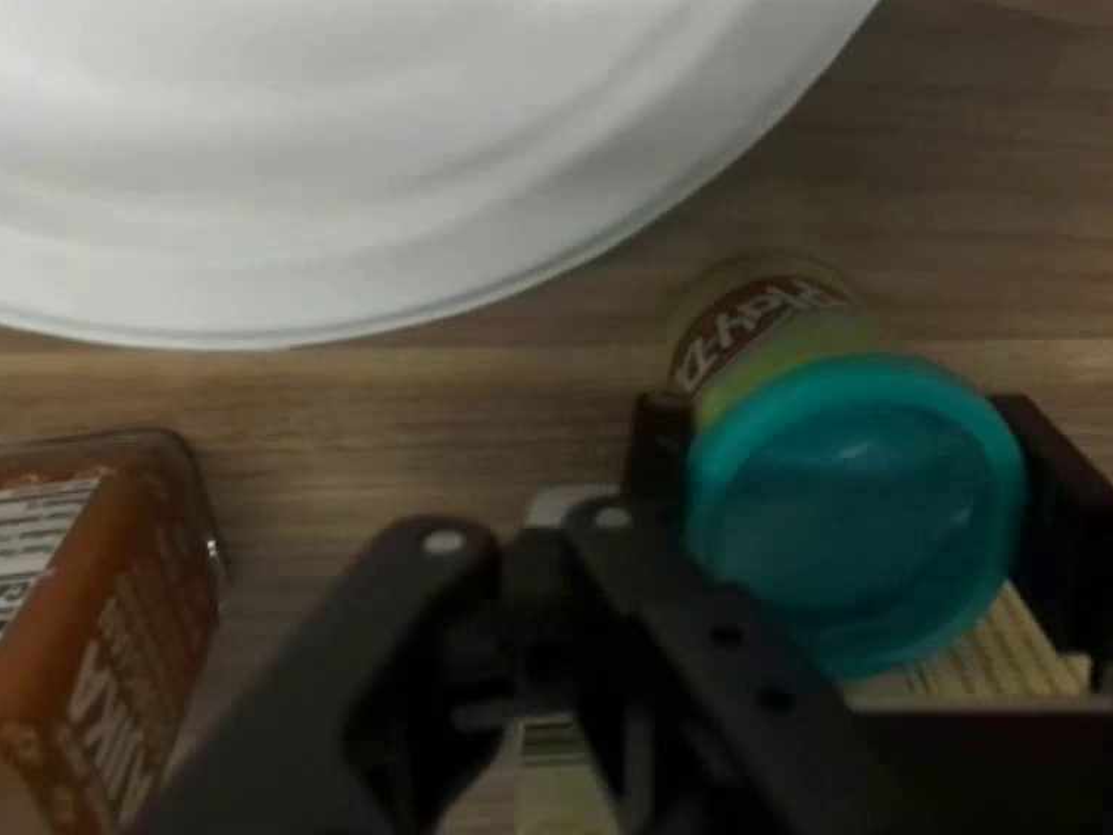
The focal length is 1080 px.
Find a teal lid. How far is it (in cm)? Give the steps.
Position in the image: (857, 469)
Edge pixels: (745, 397), (987, 605)
Size in the image = √((987 - 745)² + (605 - 397)²) = 319 px
Real size ≈ 4.5 cm
Depth = focal length × real size / size in the image = 1080 × 4.5 / 319 = 15.2 cm
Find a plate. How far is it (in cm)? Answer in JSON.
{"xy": [202, 64], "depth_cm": 16.5}
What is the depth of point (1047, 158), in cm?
18.4
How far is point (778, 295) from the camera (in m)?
0.17
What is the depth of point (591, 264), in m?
0.19
